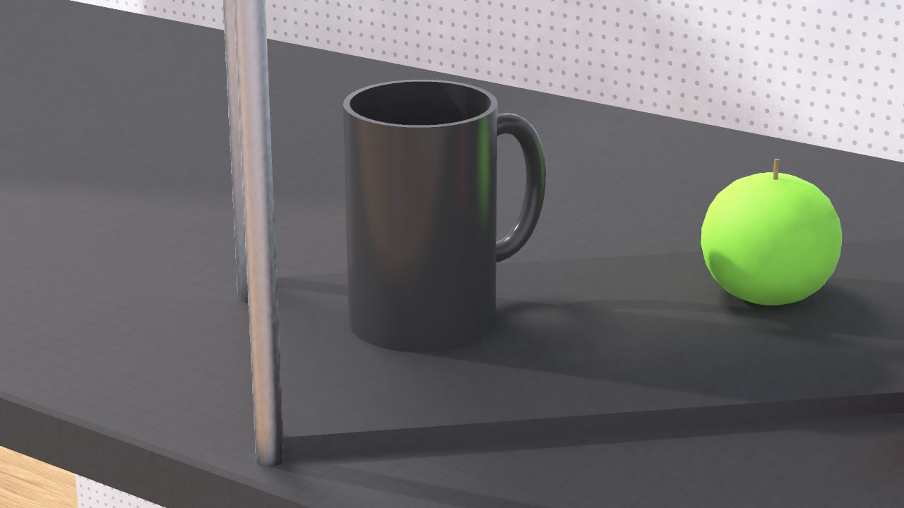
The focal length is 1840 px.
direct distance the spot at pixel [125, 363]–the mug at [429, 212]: 168 mm
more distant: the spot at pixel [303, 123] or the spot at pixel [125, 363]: the spot at pixel [303, 123]
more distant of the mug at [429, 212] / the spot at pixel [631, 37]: the spot at pixel [631, 37]
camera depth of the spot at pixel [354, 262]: 867 mm
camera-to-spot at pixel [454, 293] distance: 857 mm
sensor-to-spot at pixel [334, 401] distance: 819 mm
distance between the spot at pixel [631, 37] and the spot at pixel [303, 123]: 341 mm
